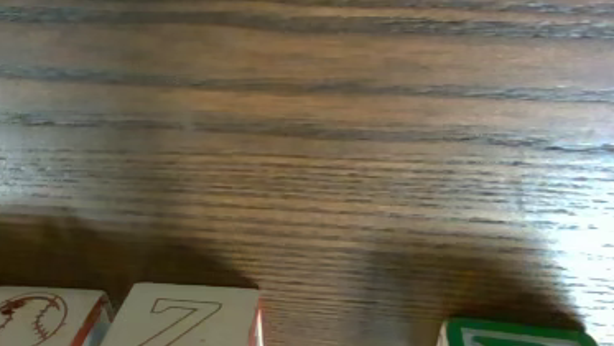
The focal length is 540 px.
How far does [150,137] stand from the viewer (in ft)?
0.346

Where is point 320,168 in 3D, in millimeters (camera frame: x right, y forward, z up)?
(2, 106, 1)

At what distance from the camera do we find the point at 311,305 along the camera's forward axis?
0.400 feet

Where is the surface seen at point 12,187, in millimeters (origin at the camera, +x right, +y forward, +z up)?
(-67, 113, -3)

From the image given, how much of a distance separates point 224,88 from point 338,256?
4.3cm

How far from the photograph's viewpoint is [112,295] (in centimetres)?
12.6

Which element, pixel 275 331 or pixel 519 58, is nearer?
pixel 519 58

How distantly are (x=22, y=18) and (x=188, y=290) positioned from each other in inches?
2.62

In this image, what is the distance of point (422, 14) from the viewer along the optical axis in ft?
0.303

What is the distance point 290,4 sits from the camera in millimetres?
93

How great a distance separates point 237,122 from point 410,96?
3.2cm

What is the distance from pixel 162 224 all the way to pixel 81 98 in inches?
1.27

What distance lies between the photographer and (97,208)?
0.114 m

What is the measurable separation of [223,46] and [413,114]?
0.036 meters

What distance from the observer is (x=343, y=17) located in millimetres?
93

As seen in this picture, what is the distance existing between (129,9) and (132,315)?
6.3 centimetres

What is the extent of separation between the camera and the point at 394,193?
10.8 cm

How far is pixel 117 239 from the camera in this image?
0.118 m

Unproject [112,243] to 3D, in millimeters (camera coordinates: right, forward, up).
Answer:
(-45, 118, -16)

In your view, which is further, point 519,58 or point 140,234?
point 140,234
